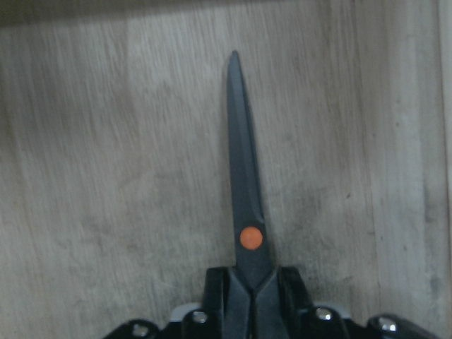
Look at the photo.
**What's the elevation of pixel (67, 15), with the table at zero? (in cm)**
0.0

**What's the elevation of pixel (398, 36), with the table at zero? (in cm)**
2.5

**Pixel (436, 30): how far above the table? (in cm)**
3.3

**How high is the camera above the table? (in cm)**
14.6

